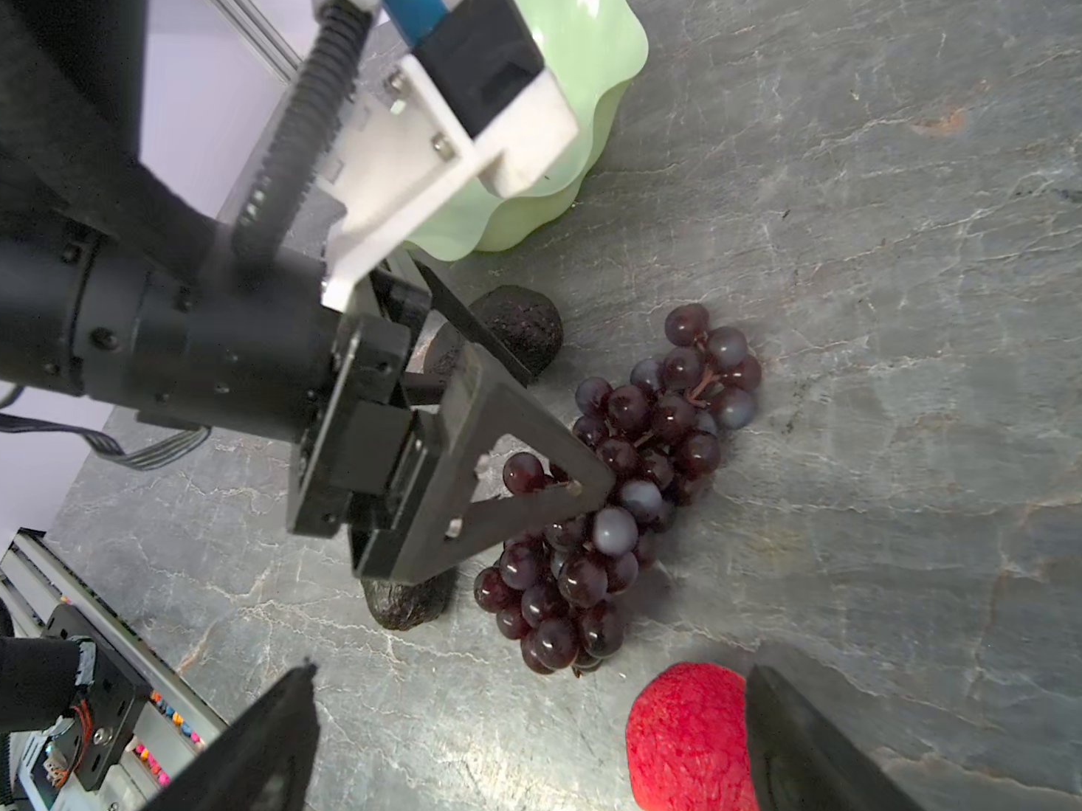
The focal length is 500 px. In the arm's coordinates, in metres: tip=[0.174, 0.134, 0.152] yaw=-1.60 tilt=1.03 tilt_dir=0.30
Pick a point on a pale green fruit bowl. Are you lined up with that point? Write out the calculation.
Pale green fruit bowl: at (587, 30)
Where the gripper would land if it went straight down: (662, 690)
Offset right in the image ≈ 0.000 m
Offset up in the image ≈ 0.374 m
Image right, in the arm's axes = (cos(yaw), sin(yaw)) = (cos(-1.60), sin(-1.60)) = (-0.029, -1.000)
Image up, in the arm's axes = (-sin(yaw), cos(yaw)) = (1.000, -0.029)
Move = offset right × image right + offset up × image up = 0.000 × (-0.029, -1.000) + 0.374 × (1.000, -0.029) = (0.374, -0.011) m
Goal = tip + move = (0.174, 0.134) + (0.374, -0.011) = (0.548, 0.123) m
Length of the move = √(0.374² + (-0.011)²) = 0.374 m
Lined up (within 0.02 m)? 0.374 ≥ 0.02, so no
